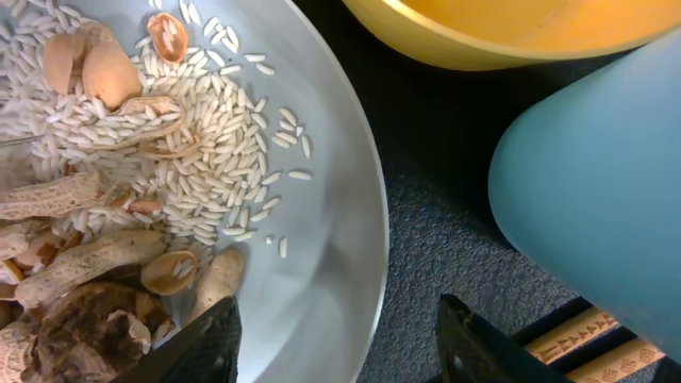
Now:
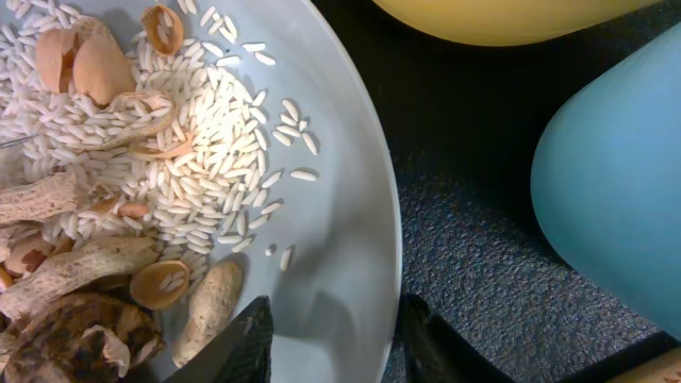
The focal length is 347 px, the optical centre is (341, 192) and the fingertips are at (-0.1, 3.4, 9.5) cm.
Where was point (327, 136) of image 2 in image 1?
[320, 141]
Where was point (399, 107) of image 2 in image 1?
[382, 117]
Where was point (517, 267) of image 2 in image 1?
[475, 251]
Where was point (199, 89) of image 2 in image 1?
[204, 96]
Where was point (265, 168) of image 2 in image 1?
[265, 168]
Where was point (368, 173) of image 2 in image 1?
[358, 175]
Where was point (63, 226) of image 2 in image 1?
[73, 220]
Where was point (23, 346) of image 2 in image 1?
[53, 330]
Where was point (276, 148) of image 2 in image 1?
[274, 151]
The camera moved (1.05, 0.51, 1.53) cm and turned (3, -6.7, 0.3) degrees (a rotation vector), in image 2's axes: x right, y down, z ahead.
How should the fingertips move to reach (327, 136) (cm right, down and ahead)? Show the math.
Same point in image 1: (320, 141)
Lens distortion: small
With the camera's turn undone = (320, 141) rotated by (-3, 6.7, -0.3) degrees = (360, 159)
Disparity in x = 360 − 327 = 33 px
Pixels from centre = 360 − 341 = 19 px
Depth = (focal length × move right − pixels from centre × move ahead) ÷ disparity = (347 × 1.05 − 19 × 1.53) ÷ 33 = (364.35 − 29.07) ÷ 33 = 335.28 ÷ 33 = 10.2 cm
Right of the camera = (x − centre x) × depth ÷ focal length = (327 − 341) × 10.2 ÷ 347 = -0.4 cm
Down from the camera = (y − centre y) × depth ÷ focal length = (136 − 192) × 10.2 ÷ 347 = -1.6 cm
From the fingertips = (right, down, depth) − fingertips = (-0.4, -1.6, 10.2) − (-0.1, 3.4, 9.5) = (-0.3, -5.0, 0.7) cm
Between the fingers? no
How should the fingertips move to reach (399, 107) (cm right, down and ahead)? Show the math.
Same point in image 1: (382, 117)
Lens distortion: small
With the camera's turn undone = (382, 117) rotated by (-3, 6.7, -0.3) degrees = (423, 134)
Disparity in y = 134 − 107 = 27 px
Pixels from centre = 134 − 192 = -58 px
Depth = (focal length × move down − pixels from centre × move ahead) ÷ disparity = (347 × 0.51 − (-58) × 1.53) ÷ 27 = (176.97 − (-88.74)) ÷ 27 = 265.71 ÷ 27 = 9.8 cm
Right of the camera = (x − centre x) × depth ÷ focal length = (399 − 341) × 9.8 ÷ 347 = 1.6 cm
Down from the camera = (y − centre y) × depth ÷ focal length = (107 − 192) × 9.8 ÷ 347 = -2.4 cm
From the fingertips = (right, down, depth) − fingertips = (1.6, -2.4, 9.8) − (-0.1, 3.4, 9.5) = (1.7, -5.8, 0.3) cm
Between the fingers? no
